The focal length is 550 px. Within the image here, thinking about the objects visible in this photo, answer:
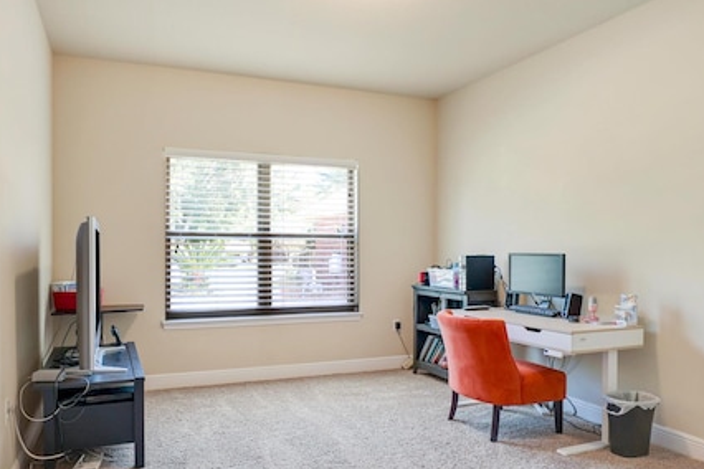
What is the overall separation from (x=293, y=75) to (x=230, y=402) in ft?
9.11

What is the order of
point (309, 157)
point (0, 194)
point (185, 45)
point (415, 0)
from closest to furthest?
point (0, 194) → point (415, 0) → point (185, 45) → point (309, 157)

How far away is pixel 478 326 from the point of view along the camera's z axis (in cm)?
320

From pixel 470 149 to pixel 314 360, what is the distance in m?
2.41

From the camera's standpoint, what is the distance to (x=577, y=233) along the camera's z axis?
156 inches

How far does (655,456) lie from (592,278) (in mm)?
1193

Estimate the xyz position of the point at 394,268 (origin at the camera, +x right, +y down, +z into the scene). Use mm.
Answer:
(407, 342, 5387)

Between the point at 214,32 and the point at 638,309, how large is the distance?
3.35 m

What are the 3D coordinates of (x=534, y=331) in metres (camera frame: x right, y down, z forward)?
(1.14, 0.61, 3.44)

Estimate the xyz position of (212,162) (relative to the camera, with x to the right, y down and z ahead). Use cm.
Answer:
(-121, -61, 472)

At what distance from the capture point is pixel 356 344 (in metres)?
5.18

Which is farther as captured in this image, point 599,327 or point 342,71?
point 342,71

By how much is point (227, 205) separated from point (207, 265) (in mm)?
544

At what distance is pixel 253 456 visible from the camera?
3001 mm

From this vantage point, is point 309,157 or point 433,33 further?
point 309,157

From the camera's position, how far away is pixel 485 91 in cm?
495

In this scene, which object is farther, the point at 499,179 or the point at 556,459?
the point at 499,179

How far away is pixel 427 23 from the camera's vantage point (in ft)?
12.4

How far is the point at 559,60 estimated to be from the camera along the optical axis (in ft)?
13.7

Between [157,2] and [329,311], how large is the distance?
2.91m

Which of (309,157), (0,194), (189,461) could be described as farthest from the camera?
(309,157)

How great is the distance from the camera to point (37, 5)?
342cm

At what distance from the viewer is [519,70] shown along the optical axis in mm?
4553
